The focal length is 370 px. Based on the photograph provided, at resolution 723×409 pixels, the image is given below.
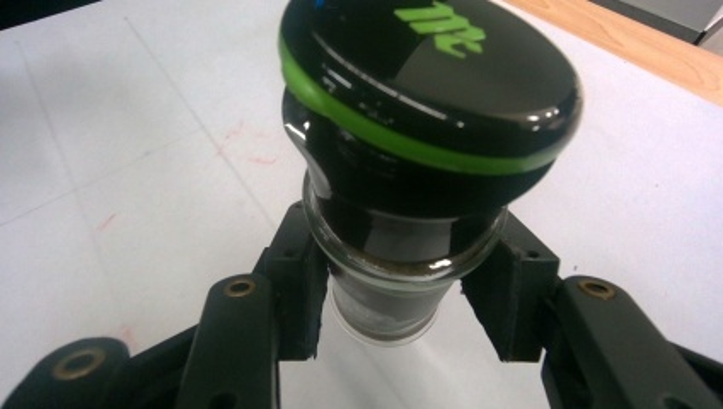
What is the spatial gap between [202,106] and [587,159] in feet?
0.908

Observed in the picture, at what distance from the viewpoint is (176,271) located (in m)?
0.208

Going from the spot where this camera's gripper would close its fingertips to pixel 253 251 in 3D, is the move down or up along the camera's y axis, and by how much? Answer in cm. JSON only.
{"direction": "down", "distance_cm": 2.1}

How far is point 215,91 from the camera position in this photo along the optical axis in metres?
0.294

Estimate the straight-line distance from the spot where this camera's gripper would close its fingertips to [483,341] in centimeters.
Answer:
10.3

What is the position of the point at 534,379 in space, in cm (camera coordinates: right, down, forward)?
(8.0, 8.0, 16.9)

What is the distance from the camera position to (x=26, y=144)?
0.269 metres

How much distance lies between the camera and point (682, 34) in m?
0.345

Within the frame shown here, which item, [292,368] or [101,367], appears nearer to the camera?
[101,367]

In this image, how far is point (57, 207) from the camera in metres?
0.236

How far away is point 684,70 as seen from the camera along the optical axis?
0.308 m

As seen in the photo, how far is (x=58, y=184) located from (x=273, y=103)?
155 millimetres

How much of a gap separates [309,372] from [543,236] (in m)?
0.146

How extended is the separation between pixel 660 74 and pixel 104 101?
456mm

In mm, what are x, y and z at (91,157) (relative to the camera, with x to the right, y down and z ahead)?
(-190, -33, 260)

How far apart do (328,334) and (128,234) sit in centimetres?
13.8

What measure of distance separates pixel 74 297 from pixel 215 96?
168 millimetres

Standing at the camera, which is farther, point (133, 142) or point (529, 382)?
point (133, 142)

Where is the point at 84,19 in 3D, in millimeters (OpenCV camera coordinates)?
(-272, -182, 362)

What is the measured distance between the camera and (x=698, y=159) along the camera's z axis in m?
0.234

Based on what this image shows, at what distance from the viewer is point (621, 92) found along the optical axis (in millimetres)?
271

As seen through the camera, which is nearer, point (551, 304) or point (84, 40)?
point (551, 304)

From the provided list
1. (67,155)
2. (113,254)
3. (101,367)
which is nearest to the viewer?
(101,367)

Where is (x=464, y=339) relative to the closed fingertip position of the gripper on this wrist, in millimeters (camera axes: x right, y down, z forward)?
(42, 60, 68)

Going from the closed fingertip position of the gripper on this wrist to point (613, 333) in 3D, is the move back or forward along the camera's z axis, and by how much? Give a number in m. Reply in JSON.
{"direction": "back", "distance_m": 0.058}

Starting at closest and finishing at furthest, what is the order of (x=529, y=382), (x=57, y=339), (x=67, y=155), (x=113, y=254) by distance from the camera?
(x=529, y=382) < (x=57, y=339) < (x=113, y=254) < (x=67, y=155)

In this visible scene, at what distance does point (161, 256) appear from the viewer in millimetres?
213
